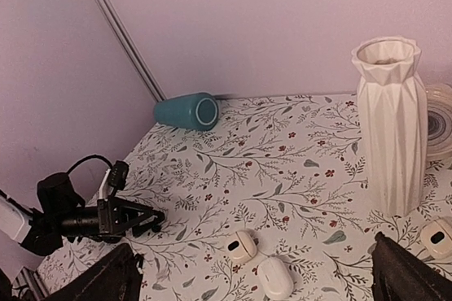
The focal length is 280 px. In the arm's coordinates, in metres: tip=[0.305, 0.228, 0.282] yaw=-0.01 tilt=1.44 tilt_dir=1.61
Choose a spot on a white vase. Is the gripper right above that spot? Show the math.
White vase: at (392, 99)
Going straight down, the gripper lands: below the picture
Gap right in the picture: about 0.112 m
Gap up in the picture: about 0.156 m
Picture right, in the arm's axes = (cos(yaw), sin(yaw)) = (cos(-0.01), sin(-0.01)) = (1.000, -0.010)
Picture up, in the arm's axes = (-sin(yaw), cos(yaw)) = (0.010, 1.000)
Move = gap right * picture right + gap up * picture up = 0.112 * (1.000, -0.010) + 0.156 * (0.010, 1.000) = (0.114, 0.155) m
Goal = tip + move = (0.305, 0.228) + (0.114, 0.155) = (0.419, 0.383) m
Length of the move = sqrt(0.114^2 + 0.155^2) = 0.192 m
Lined up (within 0.02 m)? 0.192 >= 0.02, so no
